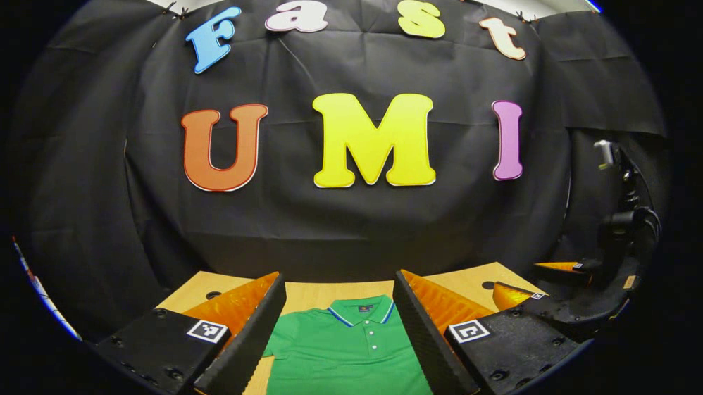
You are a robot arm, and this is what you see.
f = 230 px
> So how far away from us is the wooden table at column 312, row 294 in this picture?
roughly 589 millimetres
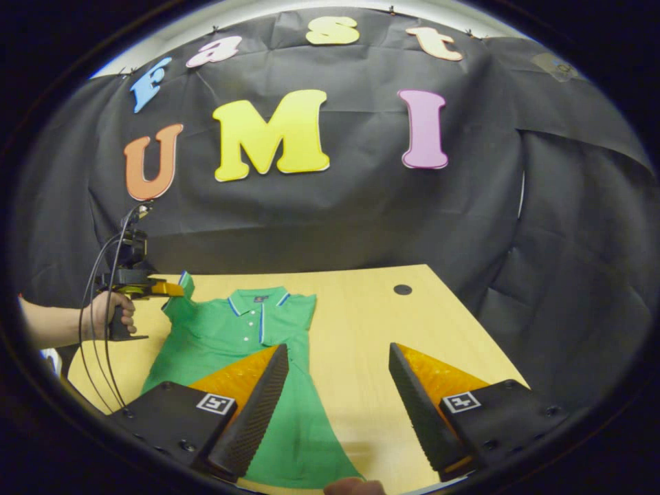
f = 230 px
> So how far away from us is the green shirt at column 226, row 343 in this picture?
roughly 400 millimetres
